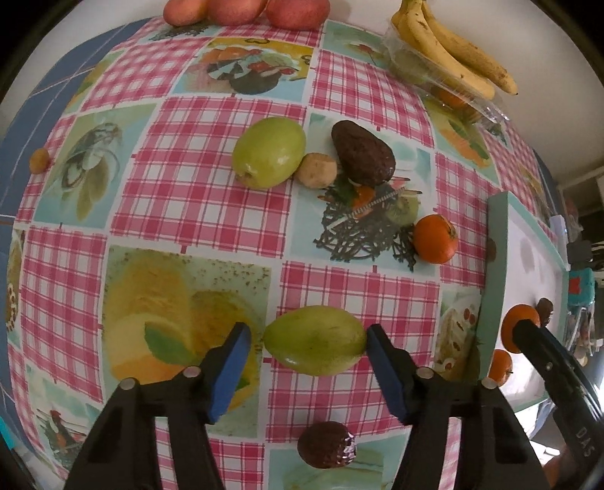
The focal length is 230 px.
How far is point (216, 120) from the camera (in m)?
0.14
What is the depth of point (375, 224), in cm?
16.0
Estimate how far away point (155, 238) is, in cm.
12.5
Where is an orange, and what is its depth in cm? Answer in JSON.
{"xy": [435, 235], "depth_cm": 14.0}
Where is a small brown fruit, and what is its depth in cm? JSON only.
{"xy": [317, 170], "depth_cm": 13.4}
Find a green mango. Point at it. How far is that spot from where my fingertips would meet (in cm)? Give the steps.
Where the fingertips would meet: at (305, 325), depth ≈ 13.1 cm
Green mango: at (315, 341), depth ≈ 10.7 cm
Forward = object depth - fingertip depth = 10.7 - 13.1 = -2.4 cm
Right of the fingertips ≈ 0.5 cm
Down from the fingertips ≈ 0.2 cm
Total distance = √(forward² + right² + down²) = √((-2.4)² + 0.5² + 0.2²) = 2.5 cm
